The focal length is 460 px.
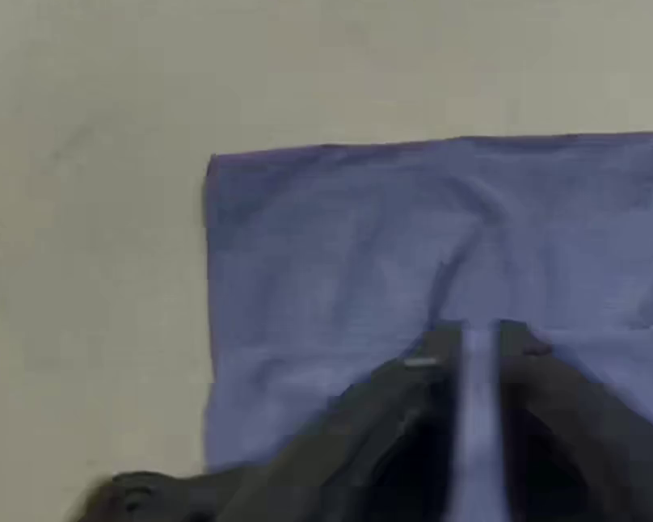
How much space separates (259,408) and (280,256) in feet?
0.277

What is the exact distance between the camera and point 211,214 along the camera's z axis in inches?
11.16

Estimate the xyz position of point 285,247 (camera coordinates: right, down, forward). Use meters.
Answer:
(-0.023, -0.007, 0.266)

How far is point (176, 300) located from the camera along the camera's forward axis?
0.850ft

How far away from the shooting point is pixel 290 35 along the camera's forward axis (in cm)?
37.6

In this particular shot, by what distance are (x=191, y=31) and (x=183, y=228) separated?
0.727 feet

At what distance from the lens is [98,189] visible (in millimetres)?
305

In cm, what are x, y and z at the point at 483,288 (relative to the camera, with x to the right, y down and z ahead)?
(8.2, 1.7, 23.8)

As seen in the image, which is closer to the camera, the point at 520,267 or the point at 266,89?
the point at 520,267

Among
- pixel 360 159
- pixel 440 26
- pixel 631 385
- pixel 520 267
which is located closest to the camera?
pixel 631 385

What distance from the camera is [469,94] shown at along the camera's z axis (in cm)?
31.8

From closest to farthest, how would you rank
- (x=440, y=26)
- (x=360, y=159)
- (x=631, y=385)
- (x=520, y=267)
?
1. (x=631, y=385)
2. (x=520, y=267)
3. (x=360, y=159)
4. (x=440, y=26)

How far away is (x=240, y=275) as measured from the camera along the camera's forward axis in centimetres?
26.1

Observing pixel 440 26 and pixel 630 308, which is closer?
pixel 630 308

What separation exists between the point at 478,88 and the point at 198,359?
0.891 feet

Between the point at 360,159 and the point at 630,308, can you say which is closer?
the point at 630,308

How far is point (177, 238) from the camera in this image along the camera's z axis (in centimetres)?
27.9

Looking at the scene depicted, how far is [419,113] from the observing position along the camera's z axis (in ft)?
1.025

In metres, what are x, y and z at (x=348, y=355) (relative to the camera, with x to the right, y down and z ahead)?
(0.009, 0.047, 0.230)

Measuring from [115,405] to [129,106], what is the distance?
0.227 meters

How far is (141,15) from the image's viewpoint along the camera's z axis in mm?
420

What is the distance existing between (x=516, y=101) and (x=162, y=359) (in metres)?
0.297

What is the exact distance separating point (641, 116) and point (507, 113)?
117mm
